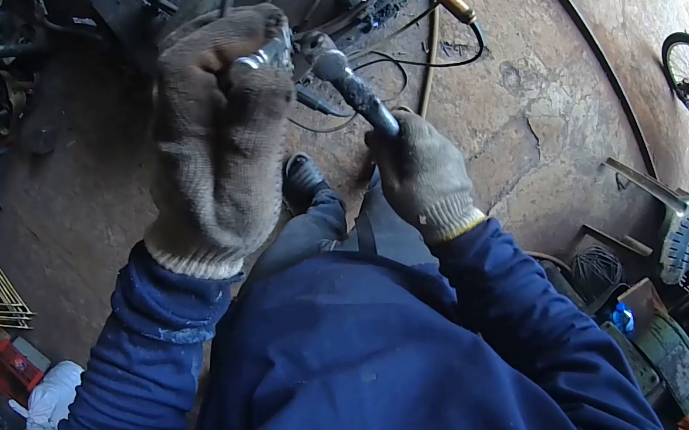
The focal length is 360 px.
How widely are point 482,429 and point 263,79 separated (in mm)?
215

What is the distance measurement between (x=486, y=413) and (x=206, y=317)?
0.185 meters

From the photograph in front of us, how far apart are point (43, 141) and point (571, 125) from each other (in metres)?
1.985

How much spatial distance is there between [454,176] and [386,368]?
199 millimetres

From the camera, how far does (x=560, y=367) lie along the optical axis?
25.7cm

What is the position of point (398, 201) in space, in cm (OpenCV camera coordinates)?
(5.3, -1.3, 35.3)

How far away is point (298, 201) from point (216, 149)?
1016 millimetres

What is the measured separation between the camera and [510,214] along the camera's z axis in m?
1.237

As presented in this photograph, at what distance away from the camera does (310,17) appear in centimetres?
29.3

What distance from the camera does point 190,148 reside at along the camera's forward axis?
15.0cm

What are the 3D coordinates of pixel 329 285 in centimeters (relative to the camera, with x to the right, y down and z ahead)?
(-1.3, 6.3, 31.6)

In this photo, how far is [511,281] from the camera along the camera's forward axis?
1.072 ft

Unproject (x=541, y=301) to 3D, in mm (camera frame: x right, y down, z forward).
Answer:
(194, 80, 310)

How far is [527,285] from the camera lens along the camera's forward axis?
12.81 inches

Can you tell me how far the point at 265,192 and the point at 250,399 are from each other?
0.521 feet

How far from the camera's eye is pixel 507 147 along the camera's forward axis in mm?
1171

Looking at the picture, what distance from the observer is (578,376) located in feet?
0.773

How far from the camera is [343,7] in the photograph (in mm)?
292
